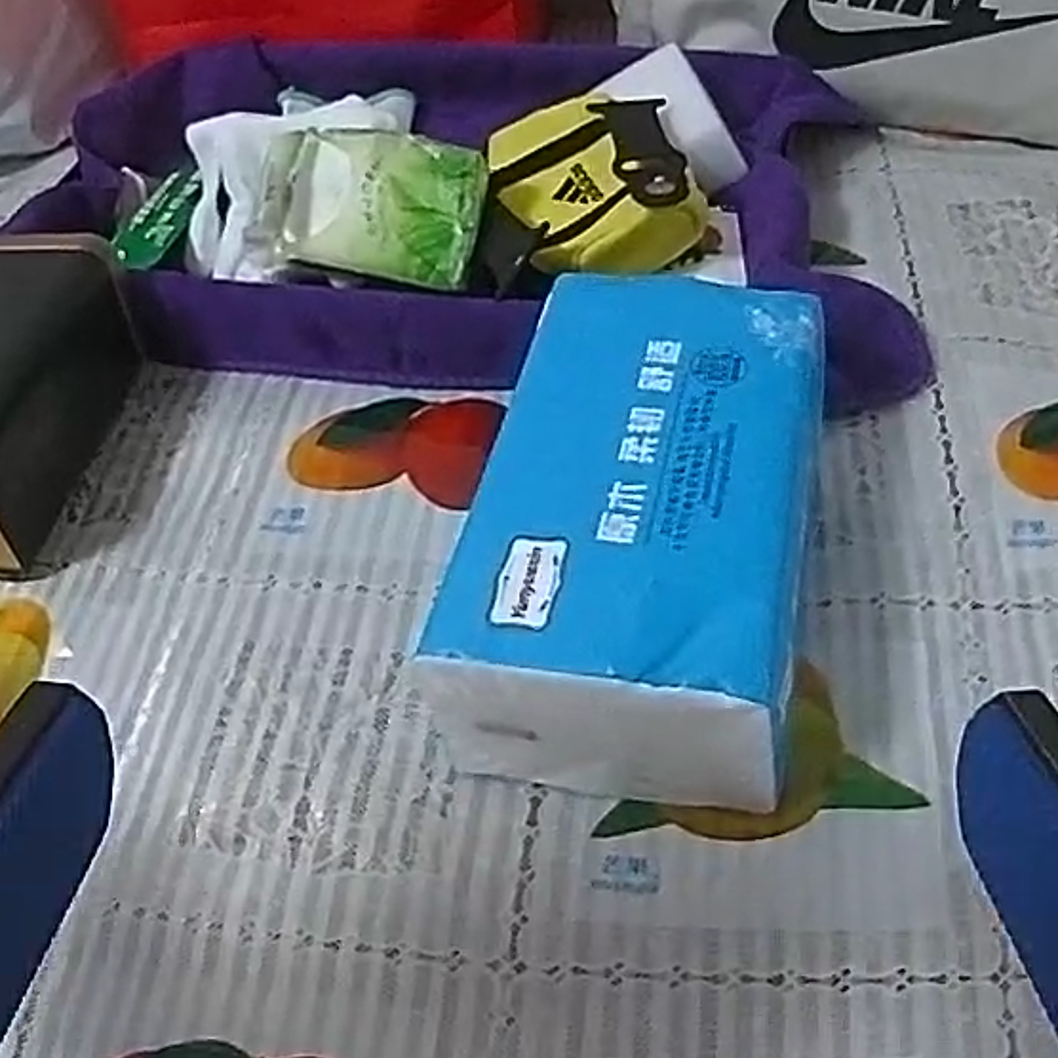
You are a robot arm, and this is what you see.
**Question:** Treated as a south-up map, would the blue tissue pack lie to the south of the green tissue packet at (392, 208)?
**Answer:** no

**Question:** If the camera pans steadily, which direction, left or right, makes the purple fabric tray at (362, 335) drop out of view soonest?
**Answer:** right

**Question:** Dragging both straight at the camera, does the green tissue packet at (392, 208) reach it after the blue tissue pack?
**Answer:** yes

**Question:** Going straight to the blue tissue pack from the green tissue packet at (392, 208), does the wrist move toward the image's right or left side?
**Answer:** right

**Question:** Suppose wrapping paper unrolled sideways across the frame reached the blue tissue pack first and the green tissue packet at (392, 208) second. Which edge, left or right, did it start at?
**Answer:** right

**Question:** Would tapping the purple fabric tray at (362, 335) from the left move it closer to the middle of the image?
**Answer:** yes

